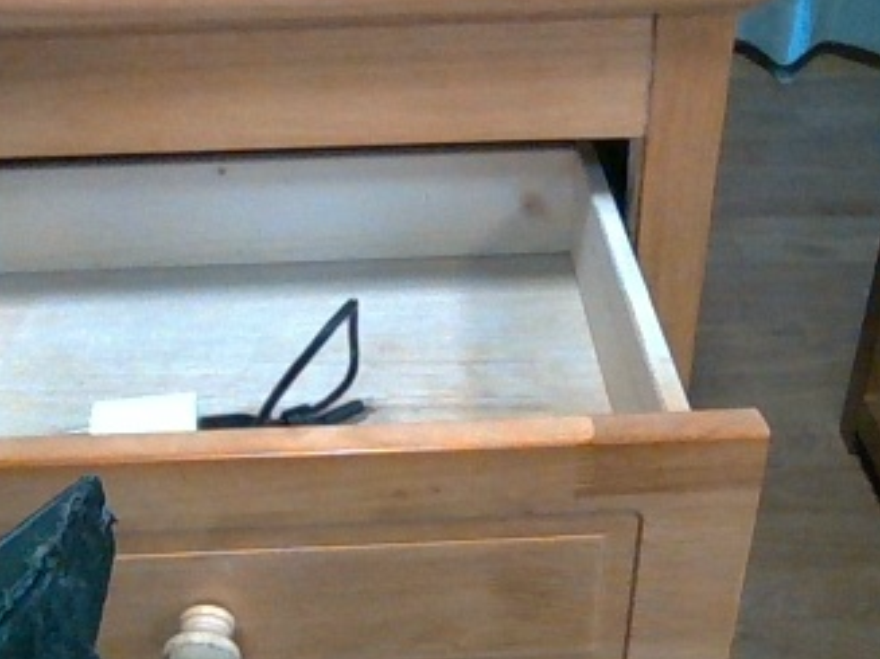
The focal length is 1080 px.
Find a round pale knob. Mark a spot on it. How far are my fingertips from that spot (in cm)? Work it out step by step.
Where the fingertips would meet: at (530, 504), depth ≈ 10.0 cm
Round pale knob: at (203, 654), depth ≈ 34.0 cm
Ahead = object depth - fingertip depth = 34.0 - 10.0 = 24.0 cm
Right of the fingertips ≈ -8.5 cm
Down from the fingertips ≈ 10.2 cm
Distance = sqrt(ahead^2 + right^2 + down^2) = sqrt(24.0^2 + (-8.5)^2 + 10.2^2) = 27.4 cm
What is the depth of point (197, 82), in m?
0.477
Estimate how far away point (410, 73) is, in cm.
47.9
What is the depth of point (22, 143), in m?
0.492
